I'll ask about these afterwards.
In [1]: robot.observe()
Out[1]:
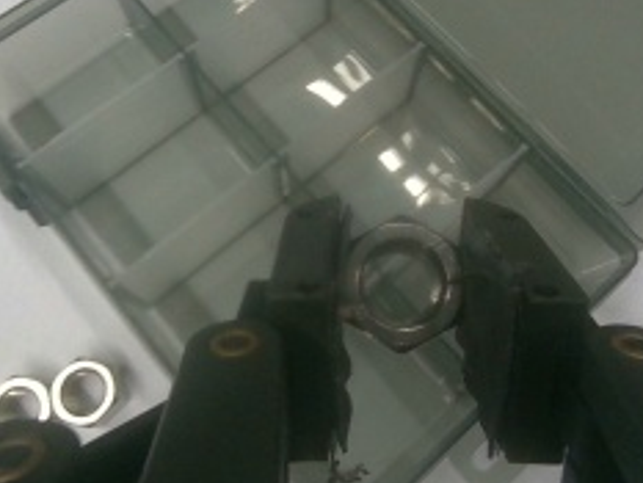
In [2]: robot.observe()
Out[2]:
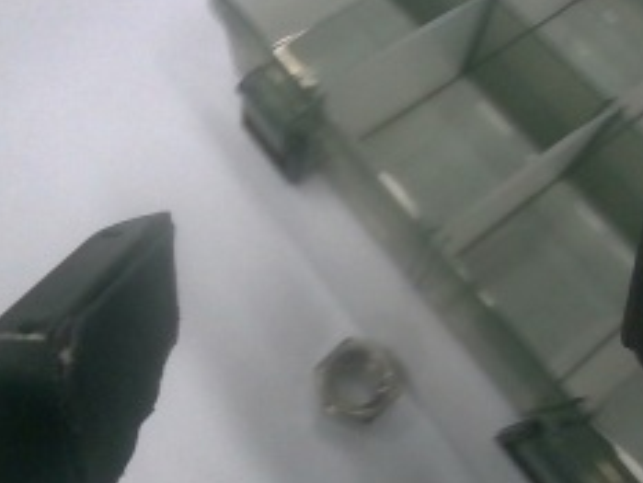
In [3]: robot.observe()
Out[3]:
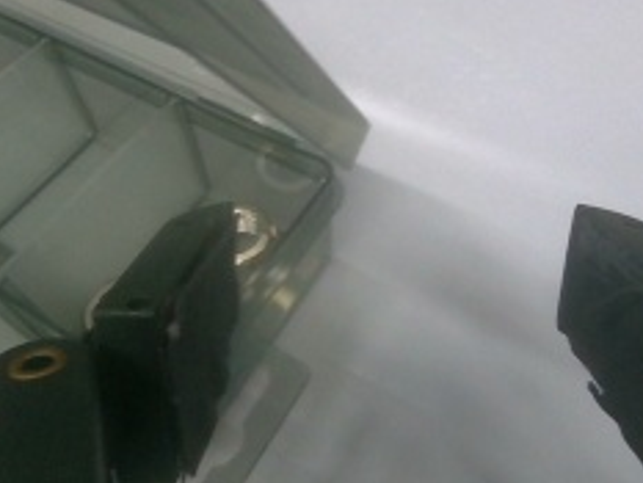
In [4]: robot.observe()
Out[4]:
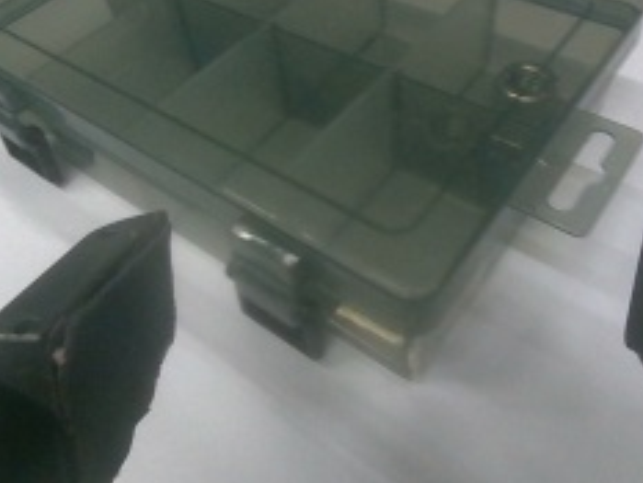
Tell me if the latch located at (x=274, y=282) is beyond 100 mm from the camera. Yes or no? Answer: yes
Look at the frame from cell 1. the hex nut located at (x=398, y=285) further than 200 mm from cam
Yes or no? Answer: no
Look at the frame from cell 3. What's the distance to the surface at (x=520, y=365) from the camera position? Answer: 158 mm
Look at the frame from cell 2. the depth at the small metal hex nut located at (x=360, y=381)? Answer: 167 mm
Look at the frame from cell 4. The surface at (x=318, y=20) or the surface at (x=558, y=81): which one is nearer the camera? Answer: the surface at (x=558, y=81)
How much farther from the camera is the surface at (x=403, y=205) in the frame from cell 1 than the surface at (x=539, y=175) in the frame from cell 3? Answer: 35 mm
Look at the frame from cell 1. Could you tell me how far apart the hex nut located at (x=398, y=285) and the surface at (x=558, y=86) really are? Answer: 170 mm
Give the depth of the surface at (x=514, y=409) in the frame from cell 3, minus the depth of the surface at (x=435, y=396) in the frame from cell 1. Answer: -56 mm
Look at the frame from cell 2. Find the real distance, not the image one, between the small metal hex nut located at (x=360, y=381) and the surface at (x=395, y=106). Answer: 86 mm
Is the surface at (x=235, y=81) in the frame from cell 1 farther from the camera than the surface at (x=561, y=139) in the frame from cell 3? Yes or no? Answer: yes
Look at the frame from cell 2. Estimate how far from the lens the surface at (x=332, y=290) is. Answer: 178 mm
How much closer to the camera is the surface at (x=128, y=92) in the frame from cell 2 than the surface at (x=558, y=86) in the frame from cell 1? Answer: 33 mm
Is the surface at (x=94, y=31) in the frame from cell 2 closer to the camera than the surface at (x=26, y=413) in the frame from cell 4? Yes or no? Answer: no
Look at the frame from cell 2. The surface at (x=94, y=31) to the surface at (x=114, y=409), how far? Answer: 172 mm
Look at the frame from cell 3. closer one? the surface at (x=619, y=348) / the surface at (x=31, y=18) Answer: the surface at (x=619, y=348)
